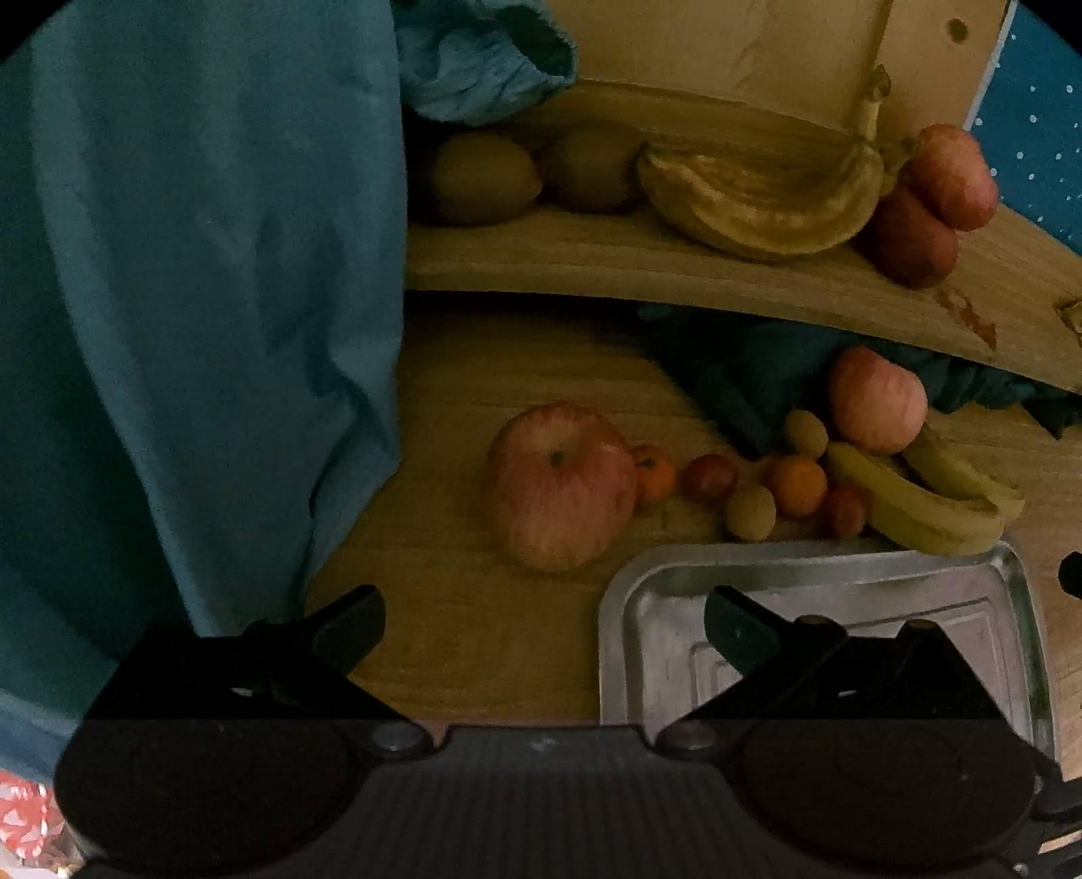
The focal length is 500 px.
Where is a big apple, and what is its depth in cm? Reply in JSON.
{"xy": [558, 487], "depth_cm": 18.0}
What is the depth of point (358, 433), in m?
0.216
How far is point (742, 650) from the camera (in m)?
0.108
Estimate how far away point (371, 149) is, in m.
0.154
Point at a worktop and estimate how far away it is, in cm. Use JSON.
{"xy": [439, 608], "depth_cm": 20.2}
